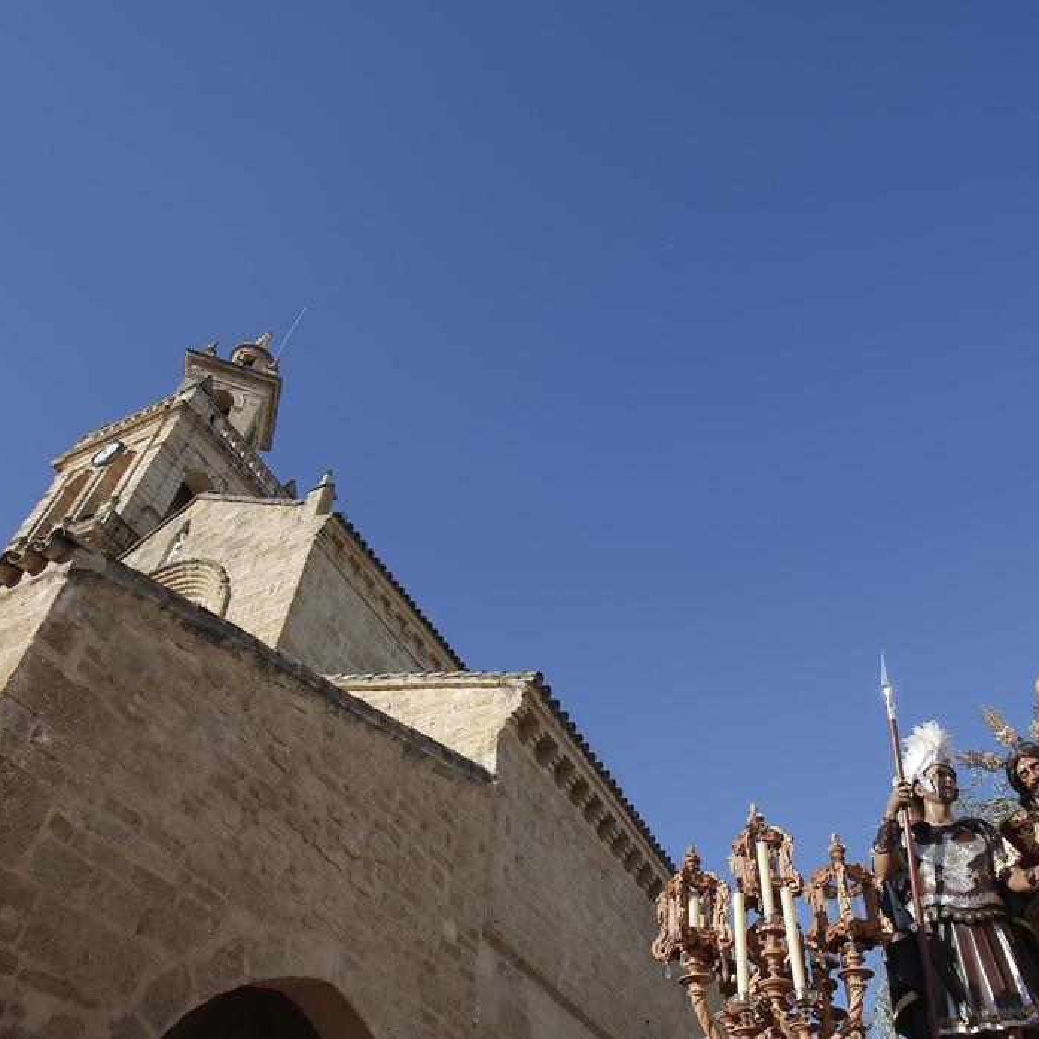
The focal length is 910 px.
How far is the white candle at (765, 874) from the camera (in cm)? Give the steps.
Edges: (761, 838), (770, 918)
Actual size: about 39.2 cm
Apparent size = sqrt((770 - 761)^2 + (918 - 838)^2) = 81 px
Distance = focal length * actual size / apparent size = 910 * 39.2 / 81 = 440.4 cm
